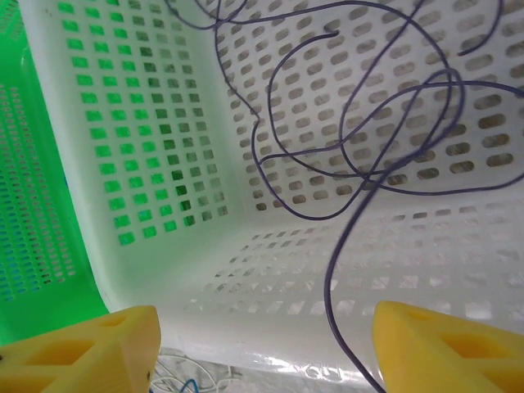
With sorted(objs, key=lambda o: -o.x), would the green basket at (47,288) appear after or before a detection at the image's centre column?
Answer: after
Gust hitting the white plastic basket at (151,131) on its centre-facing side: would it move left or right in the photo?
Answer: left
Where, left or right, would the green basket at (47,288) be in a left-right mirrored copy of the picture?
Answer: right
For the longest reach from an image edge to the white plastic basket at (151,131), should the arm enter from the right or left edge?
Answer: right
